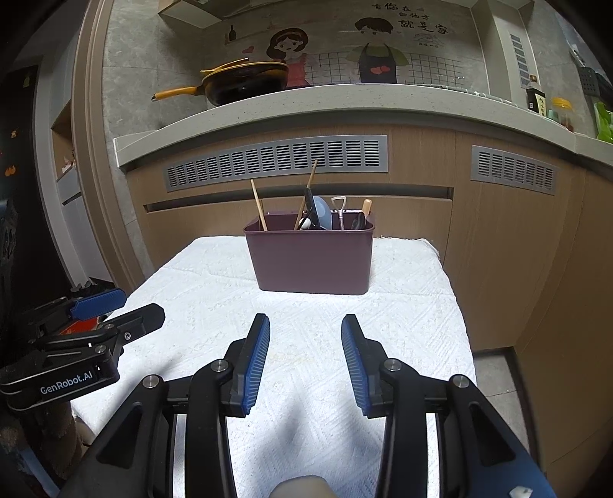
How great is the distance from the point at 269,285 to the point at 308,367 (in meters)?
0.163

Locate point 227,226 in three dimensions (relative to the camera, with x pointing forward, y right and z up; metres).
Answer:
(0.603, -0.205, 0.090)

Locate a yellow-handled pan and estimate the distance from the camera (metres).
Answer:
[237,85], 0.561 metres

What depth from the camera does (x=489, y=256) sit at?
468 mm

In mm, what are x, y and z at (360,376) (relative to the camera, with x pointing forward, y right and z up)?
(77, 21, -43)

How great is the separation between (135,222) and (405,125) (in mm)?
857

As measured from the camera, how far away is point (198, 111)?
90.0cm

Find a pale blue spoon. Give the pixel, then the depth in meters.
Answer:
(320,210), 0.366 meters

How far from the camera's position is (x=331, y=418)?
187mm

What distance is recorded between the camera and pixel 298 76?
0.816 m

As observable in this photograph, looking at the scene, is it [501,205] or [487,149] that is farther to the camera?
[501,205]

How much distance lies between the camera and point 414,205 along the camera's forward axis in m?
0.466

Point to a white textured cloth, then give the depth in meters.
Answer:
(306,314), 0.325 meters

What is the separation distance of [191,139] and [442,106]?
23.01 inches

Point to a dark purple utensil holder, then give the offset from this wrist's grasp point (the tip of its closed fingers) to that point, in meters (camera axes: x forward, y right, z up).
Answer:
[312, 261], offset (0.206, 0.010, 0.035)

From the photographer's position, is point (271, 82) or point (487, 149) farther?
point (271, 82)

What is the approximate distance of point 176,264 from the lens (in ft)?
1.629

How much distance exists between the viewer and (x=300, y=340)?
282 mm

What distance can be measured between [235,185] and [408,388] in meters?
0.564

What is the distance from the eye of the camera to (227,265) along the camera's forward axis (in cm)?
46.8

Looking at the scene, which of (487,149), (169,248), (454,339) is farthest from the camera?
(169,248)
